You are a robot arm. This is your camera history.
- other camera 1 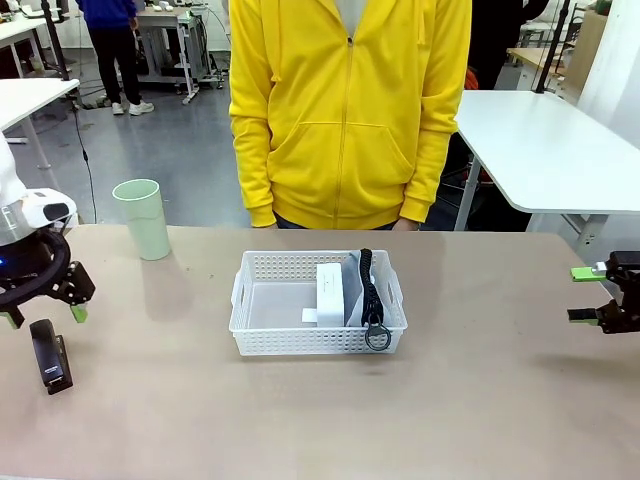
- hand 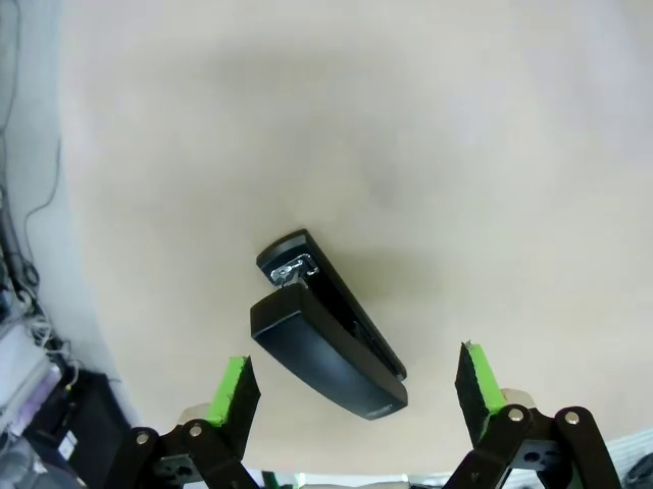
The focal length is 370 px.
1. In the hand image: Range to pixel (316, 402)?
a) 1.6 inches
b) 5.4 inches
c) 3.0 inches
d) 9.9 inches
d) 9.9 inches
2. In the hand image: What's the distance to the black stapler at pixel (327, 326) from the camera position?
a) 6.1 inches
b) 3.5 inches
a) 6.1 inches
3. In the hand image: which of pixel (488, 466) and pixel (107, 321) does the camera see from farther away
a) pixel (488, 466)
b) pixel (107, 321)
b) pixel (107, 321)
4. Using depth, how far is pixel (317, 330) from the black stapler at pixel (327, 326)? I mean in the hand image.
0.3 inches.
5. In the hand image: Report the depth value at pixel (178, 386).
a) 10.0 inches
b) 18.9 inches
a) 10.0 inches
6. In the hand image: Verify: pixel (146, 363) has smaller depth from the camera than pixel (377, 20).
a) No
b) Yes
a) No
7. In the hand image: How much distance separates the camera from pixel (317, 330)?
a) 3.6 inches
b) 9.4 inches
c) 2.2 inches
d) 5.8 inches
d) 5.8 inches
